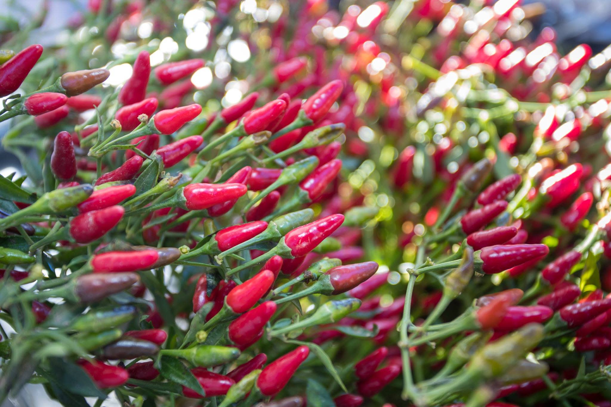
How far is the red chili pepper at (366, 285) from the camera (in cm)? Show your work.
Endpoints: (351, 296), (388, 272)
Actual size ≈ 2.2 cm
Size in pixels = √((388 − 351)² + (296 − 272)²) = 44 px
Focal length ≈ 790 px
Depth = focal length × actual size / size in pixels = 790 × 2.2 / 44 = 39.5 cm
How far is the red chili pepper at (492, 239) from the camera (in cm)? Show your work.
Endpoints: (466, 243), (517, 231)
Actual size ≈ 2.2 cm
Size in pixels = √((517 − 466)² + (243 − 231)²) = 52 px
Depth = focal length × actual size / size in pixels = 790 × 2.2 / 52 = 33.4 cm
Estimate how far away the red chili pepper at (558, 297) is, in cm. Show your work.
Endpoints: (537, 304), (576, 285)
Actual size ≈ 2.0 cm
Size in pixels = √((576 − 537)² + (304 − 285)²) = 43 px
Depth = focal length × actual size / size in pixels = 790 × 2.0 / 43 = 36.7 cm
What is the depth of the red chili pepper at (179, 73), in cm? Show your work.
Endpoints: (156, 77), (204, 61)
Actual size ≈ 2.6 cm
Size in pixels = √((204 − 156)² + (77 − 61)²) = 51 px
Depth = focal length × actual size / size in pixels = 790 × 2.6 / 51 = 40.3 cm
